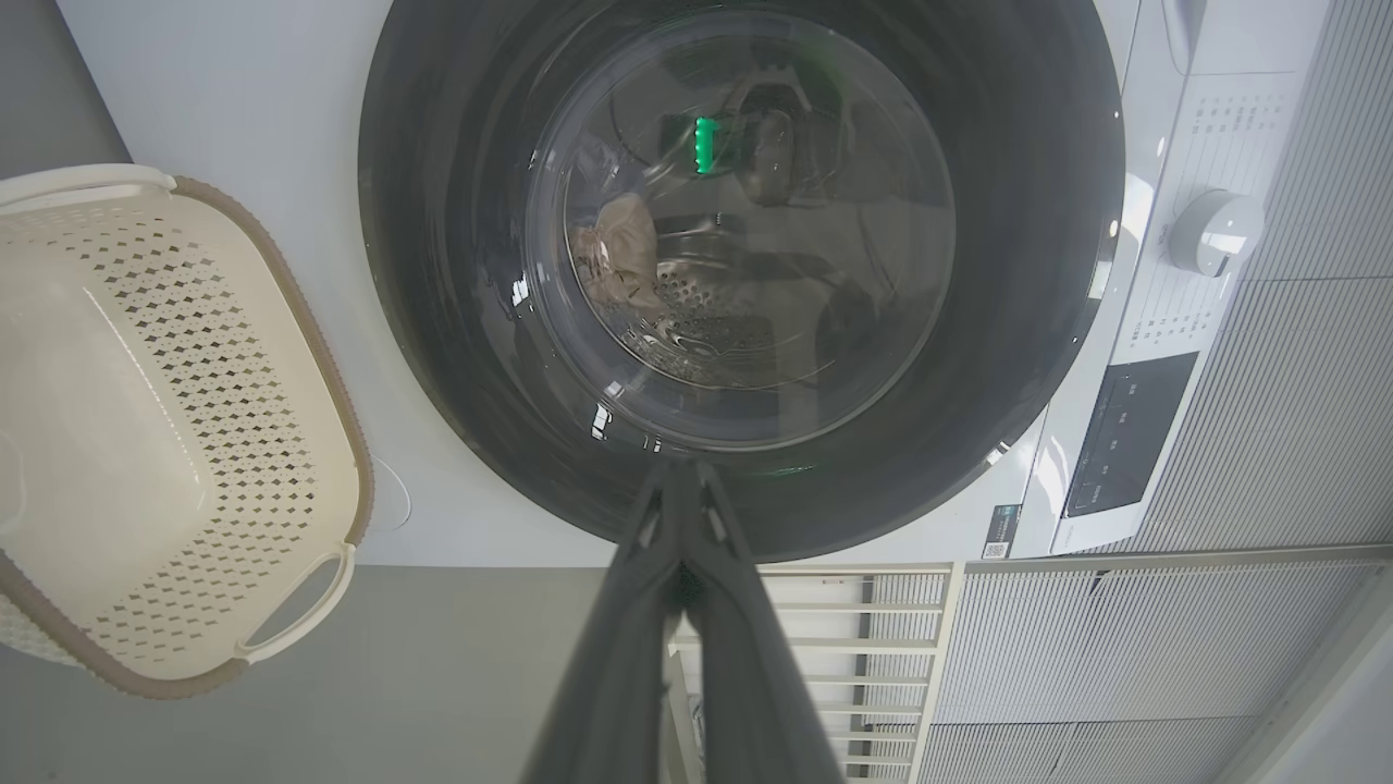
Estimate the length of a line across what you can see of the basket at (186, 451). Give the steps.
Real size: about 30.3 cm
Endpoints: (186, 180), (186, 696)
Apparent size = 696 - 180 = 516 px
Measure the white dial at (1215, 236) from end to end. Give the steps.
Real size: about 5.2 cm
Endpoints: (1203, 273), (1230, 192)
Apparent size = sqrt((1230 - 1203)^2 + (273 - 192)^2) = 85 px
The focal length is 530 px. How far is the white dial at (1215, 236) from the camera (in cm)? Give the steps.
Distance from the camera = focal length * real size / apparent size = 530 * 5.2 / 85 = 32.4 cm
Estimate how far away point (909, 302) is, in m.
0.353
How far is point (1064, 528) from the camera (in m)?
0.447
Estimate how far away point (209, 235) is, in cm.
33.7
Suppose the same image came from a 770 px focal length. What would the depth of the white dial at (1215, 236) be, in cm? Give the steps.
Distance from the camera = focal length * real size / apparent size = 770 * 5.2 / 85 = 47.1 cm
